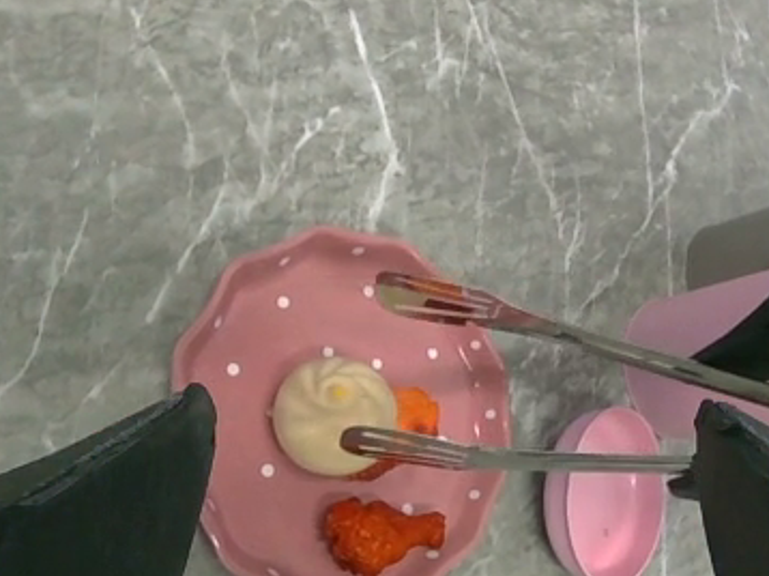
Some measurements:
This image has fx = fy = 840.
How far the fingers are from the cream ball at (327, 407)?
Answer:
The gap is 248 mm.
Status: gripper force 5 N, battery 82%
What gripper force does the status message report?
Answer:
5 N
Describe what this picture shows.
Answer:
Metal tongs reach over a pink polka-dot plate holding a cream-coloured bun and orange-red pieces that look like fried chicken, on a grey marbled surface with pink containers at the right.
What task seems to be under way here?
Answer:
Tongs seem to be picking up or placing food on a plate.
